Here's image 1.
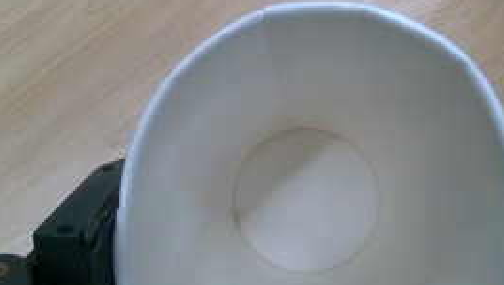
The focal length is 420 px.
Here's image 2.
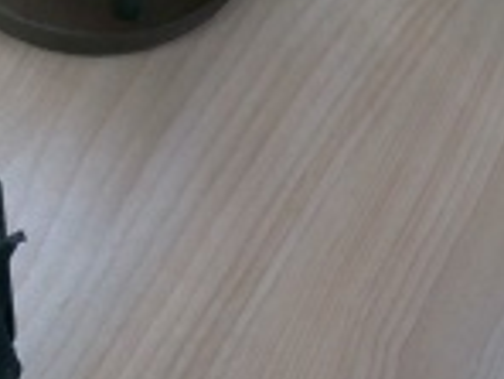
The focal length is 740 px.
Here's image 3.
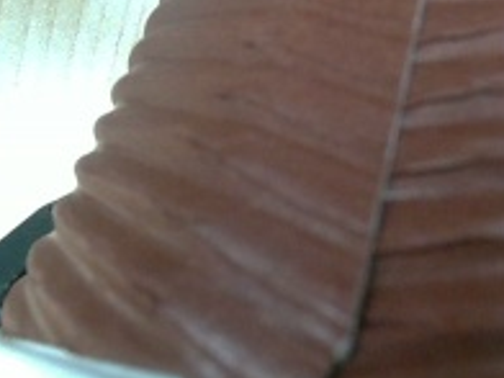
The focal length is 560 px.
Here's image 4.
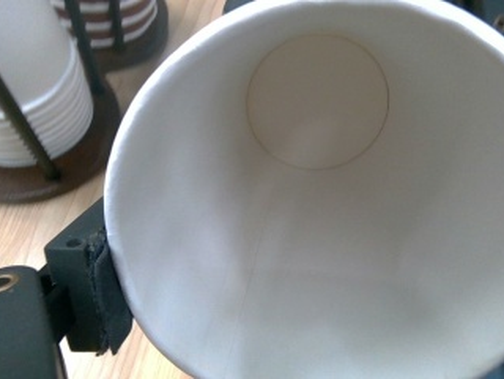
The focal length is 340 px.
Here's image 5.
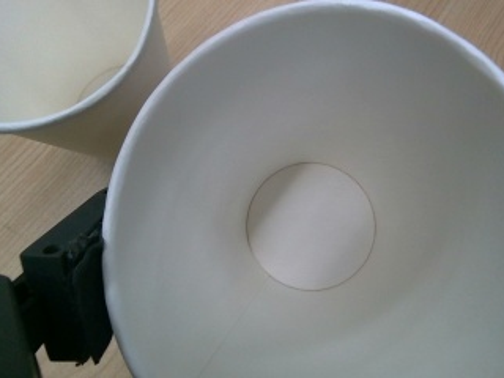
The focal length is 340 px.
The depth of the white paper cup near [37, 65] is 150mm.
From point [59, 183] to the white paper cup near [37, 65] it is 57mm.
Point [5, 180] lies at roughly 177mm from the camera.
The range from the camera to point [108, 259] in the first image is 73mm.
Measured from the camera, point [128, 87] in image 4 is 245mm away.
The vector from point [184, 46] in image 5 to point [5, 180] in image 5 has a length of 115mm.
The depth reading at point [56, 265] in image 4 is 65mm.
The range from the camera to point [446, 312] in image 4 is 78mm.
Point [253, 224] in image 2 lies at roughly 213mm from the camera.
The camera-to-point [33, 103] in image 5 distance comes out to 151mm.
